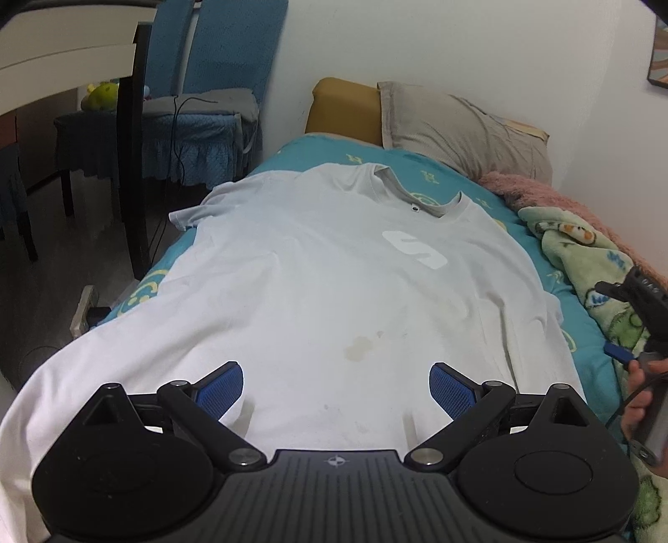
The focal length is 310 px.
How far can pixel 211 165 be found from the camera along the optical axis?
0.793m

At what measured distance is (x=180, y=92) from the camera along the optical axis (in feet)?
3.188

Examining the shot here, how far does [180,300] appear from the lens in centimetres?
22.2

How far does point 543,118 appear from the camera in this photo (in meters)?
0.901

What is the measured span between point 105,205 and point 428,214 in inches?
47.32

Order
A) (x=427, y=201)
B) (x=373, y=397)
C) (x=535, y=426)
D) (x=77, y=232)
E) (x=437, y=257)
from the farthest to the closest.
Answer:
1. (x=77, y=232)
2. (x=427, y=201)
3. (x=437, y=257)
4. (x=373, y=397)
5. (x=535, y=426)

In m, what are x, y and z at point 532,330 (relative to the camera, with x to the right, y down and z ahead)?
(0.238, 0.048, 0.323)

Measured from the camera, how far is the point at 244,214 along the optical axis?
0.365 m

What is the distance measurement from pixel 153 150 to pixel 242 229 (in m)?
0.681

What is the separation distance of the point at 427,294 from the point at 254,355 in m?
0.192

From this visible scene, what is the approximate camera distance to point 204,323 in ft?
0.687

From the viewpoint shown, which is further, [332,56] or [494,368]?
[332,56]

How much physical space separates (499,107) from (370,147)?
24.37 inches

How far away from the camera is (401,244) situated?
1.291 feet

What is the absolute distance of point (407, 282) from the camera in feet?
1.075

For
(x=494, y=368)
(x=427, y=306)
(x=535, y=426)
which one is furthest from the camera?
(x=427, y=306)

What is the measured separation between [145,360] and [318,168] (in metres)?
0.422

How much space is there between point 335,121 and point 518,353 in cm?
90.4

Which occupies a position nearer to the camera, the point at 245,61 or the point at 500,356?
the point at 500,356

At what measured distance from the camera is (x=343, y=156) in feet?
2.283

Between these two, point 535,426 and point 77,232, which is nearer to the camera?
point 535,426

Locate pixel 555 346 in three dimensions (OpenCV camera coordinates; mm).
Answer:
(275, 70, 316)

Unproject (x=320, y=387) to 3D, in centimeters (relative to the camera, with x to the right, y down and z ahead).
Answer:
(-1.2, 6.9, 21.4)
